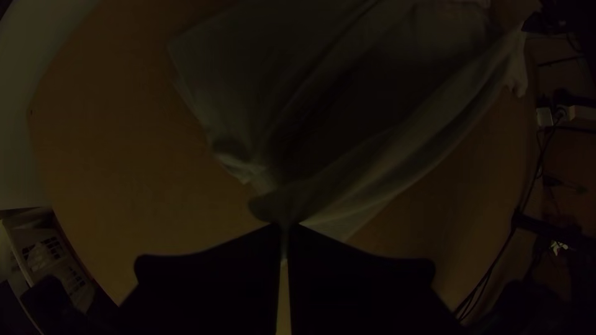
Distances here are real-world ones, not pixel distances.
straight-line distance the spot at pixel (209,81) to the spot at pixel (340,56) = 110 mm.
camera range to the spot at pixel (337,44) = 155 mm.
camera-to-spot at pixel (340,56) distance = 158 mm.
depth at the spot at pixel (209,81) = 157 mm.
